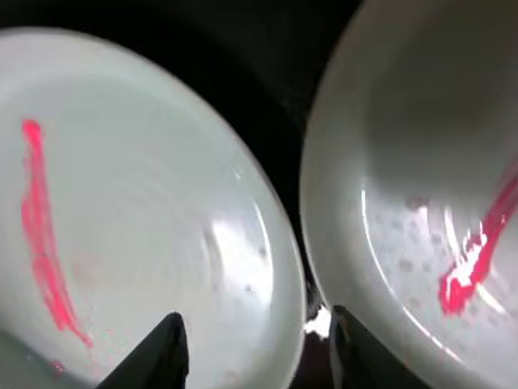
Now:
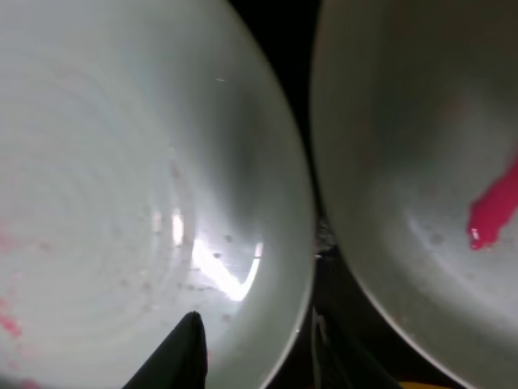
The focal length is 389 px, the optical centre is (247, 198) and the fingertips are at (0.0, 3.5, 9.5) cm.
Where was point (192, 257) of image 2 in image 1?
[220, 300]
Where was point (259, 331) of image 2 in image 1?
[271, 364]
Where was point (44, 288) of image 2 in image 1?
[111, 313]
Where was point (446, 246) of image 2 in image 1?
[423, 310]
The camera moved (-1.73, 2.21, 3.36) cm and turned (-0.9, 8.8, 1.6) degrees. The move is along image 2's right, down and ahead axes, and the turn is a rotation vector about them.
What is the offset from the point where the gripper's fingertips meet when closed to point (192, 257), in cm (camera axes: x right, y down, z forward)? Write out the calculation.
Match in image 1: (220, 300)
Lens distortion: small
With the camera's turn undone = (220, 300) rotated by (0.9, -8.8, -1.6) degrees = (162, 297)
Disparity in y = 297 - 257 = 40 px
Pixels from centre = 297 - 198 = 99 px
Depth = (focal length × move down - pixels from centre × move ahead) / disparity = (389 × 2.21 - 99 × 3.36) / 40 = (859.69 - 332.64) / 40 = 527.05 / 40 = 13.2 cm
Right of the camera = (x - centre x) × depth / focal length = (192 - 247) × 13.2 / 389 = -1.9 cm
Down from the camera = (y - centre y) × depth / focal length = (257 - 198) × 13.2 / 389 = 2.0 cm
Offset = (right, down, depth) - fingertips = (-1.9, 2.0, 13.2) - (0.0, 3.5, 9.5) = (-1.9, -1.5, 3.7) cm
Would closing now pinch that exact spot? no
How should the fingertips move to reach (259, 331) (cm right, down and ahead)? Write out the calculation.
Match in image 1: (271, 364)
Lens distortion: small
With the camera's turn undone = (271, 364) rotated by (0.9, -8.8, -1.6) degrees = (216, 357)
Disparity in x = 216 - 259 = -43 px
Pixels from centre = 216 - 247 = -31 px
Depth = (focal length × move right - pixels from centre × move ahead) / disparity = (389 × (-1.73) - (-31) × 3.36) / (-43) = (-672.97 - (-104.16)) / (-43) = -568.81 / (-43) = 13.2 cm
Right of the camera = (x - centre x) × depth / focal length = (259 - 247) × 13.2 / 389 = 0.4 cm
Down from the camera = (y - centre y) × depth / focal length = (331 - 198) × 13.2 / 389 = 4.5 cm
Offset = (right, down, depth) - fingertips = (0.4, 4.5, 13.2) - (0.0, 3.5, 9.5) = (0.4, 1.0, 3.7) cm
Would closing now pinch that exact spot? no
